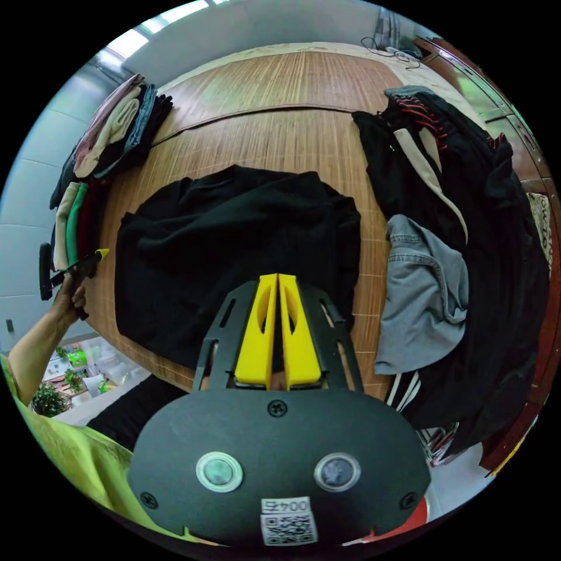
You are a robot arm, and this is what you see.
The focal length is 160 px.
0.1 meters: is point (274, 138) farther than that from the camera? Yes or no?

Yes

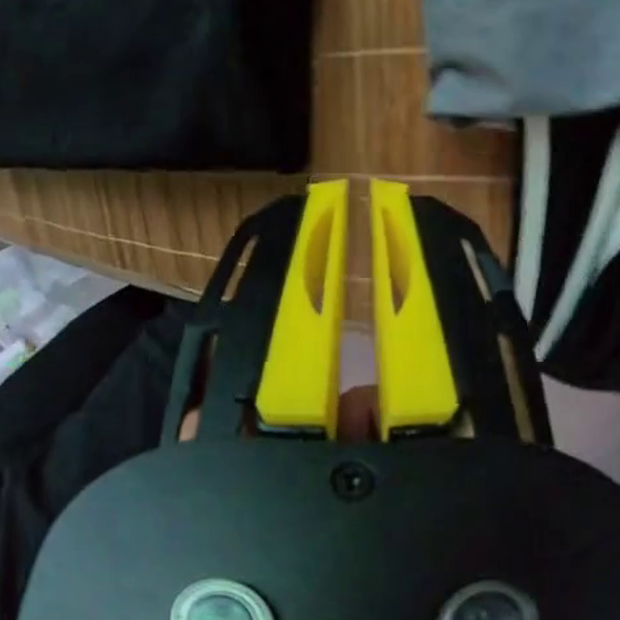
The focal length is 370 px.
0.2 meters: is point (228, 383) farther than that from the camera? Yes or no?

No

